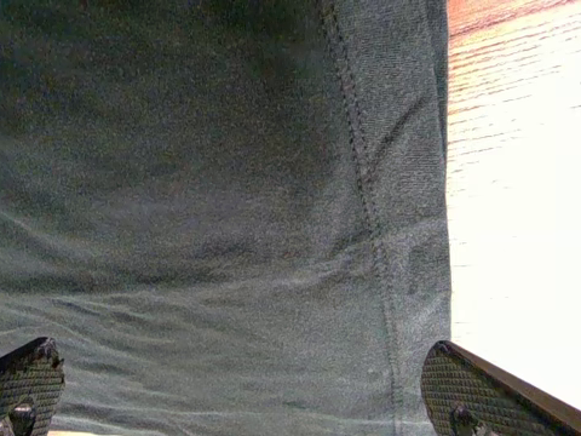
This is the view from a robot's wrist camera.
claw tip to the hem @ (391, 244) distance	7.1 centimeters
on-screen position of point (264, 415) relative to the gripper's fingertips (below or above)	below
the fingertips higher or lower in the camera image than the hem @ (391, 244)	lower
